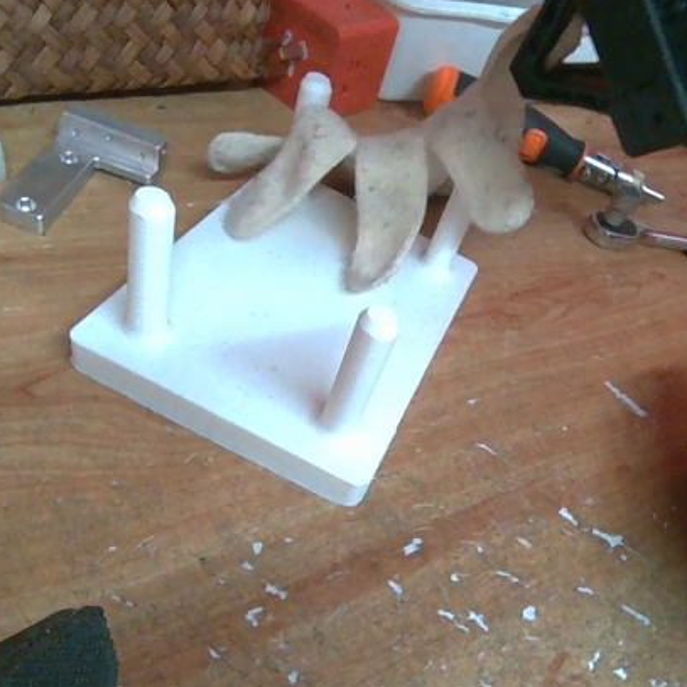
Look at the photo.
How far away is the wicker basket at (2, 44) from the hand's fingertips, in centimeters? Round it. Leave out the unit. 33
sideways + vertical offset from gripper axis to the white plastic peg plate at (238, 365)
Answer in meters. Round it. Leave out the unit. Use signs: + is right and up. [-0.07, -0.02]
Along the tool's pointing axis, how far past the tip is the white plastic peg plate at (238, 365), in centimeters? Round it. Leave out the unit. 16
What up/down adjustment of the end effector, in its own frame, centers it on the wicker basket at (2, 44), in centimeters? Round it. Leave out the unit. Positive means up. 9
